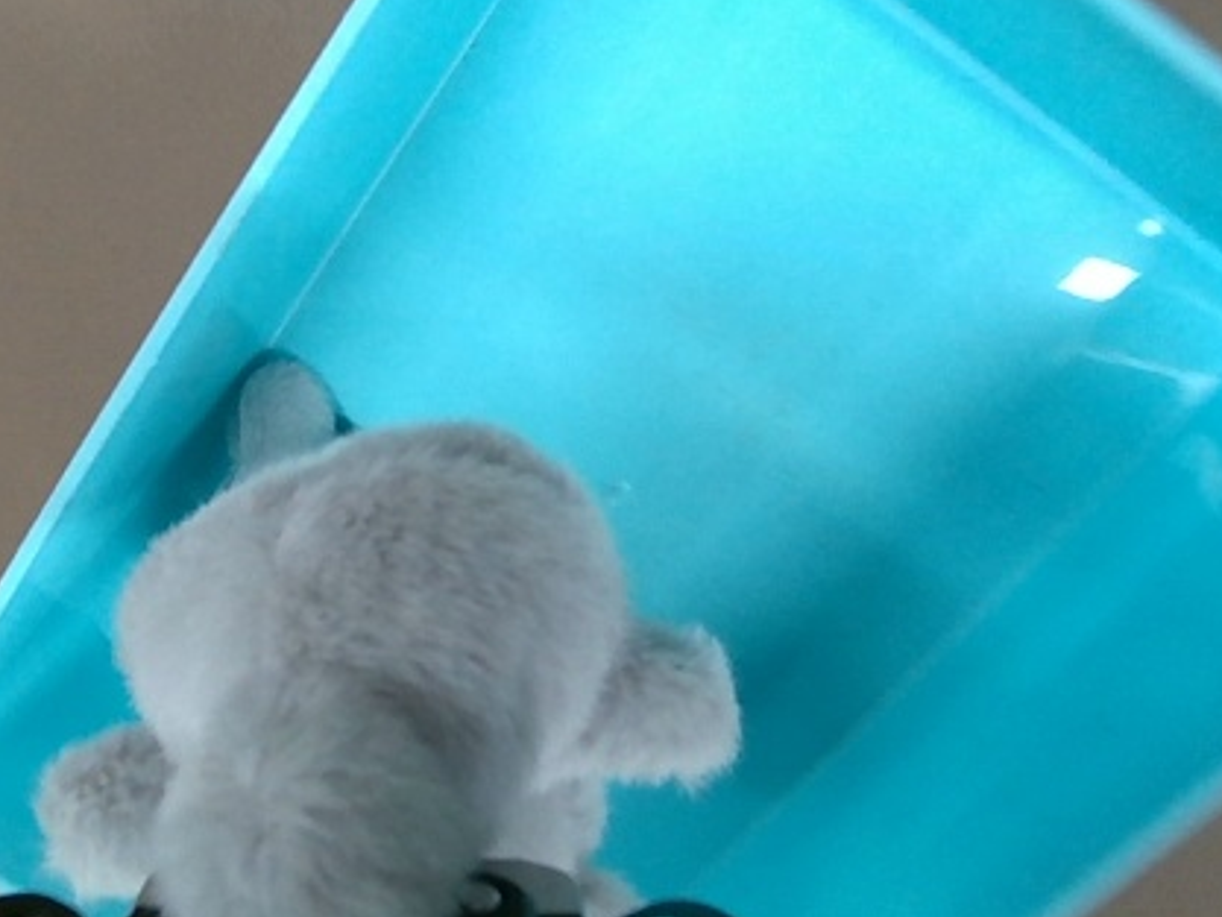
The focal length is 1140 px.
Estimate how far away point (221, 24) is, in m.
0.320
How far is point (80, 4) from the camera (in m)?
0.324
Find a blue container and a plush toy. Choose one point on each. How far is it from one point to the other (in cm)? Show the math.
Blue container: pixel (722, 156), depth: about 31.4 cm
Plush toy: pixel (391, 663), depth: about 12.3 cm
Gap in the image plane: about 12.9 cm
Depth gap = 31.4 - 12.3 = 19.1 cm
Straight-line distance = sqrt(gap in the image plane^2 + depth gap^2) = sqrt(12.9^2 + 19.1^2) = 23.0 cm
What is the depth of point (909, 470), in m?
0.333
